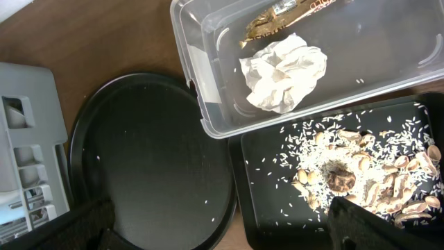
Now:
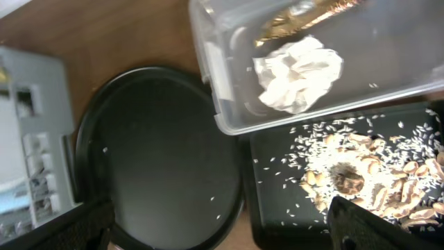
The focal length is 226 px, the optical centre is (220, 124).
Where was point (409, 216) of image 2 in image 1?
[402, 211]
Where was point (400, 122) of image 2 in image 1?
[389, 117]
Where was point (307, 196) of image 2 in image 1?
[300, 195]
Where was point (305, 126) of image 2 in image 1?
[295, 125]
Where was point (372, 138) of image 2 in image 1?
[362, 134]
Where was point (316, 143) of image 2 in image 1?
[306, 141]
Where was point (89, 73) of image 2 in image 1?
[78, 82]
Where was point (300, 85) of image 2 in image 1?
[285, 84]
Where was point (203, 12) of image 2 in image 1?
[185, 15]
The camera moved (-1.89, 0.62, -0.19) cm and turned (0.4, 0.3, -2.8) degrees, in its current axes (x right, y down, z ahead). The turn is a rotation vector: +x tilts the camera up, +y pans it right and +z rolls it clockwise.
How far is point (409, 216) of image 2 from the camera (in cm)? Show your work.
Same point in image 1: (402, 211)
Lens distortion: small
With the camera's turn undone = (402, 211) rotated by (-0.4, -0.3, 2.8) degrees = (396, 221)
Disparity in x = 396 - 409 = -13 px
Pixels from centre = 396 - 220 = 176 px
Depth = (focal length * move right - pixels from centre * move ahead) / disparity = (226 * (-1.89) - 176 * (-0.19)) / (-13) = (-427.14 - (-33.44)) / (-13) = -393.7 / (-13) = 30.3 cm
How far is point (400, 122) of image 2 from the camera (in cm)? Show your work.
Same point in image 1: (389, 117)
Lens distortion: small
With the camera's turn undone = (389, 117) rotated by (-0.4, -0.3, 2.8) degrees = (387, 127)
Disparity in x = 387 - 400 = -13 px
Pixels from centre = 387 - 220 = 167 px
Depth = (focal length * move right - pixels from centre * move ahead) / disparity = (226 * (-1.89) - 167 * (-0.19)) / (-13) = (-427.14 - (-31.73)) / (-13) = -395.41 / (-13) = 30.4 cm
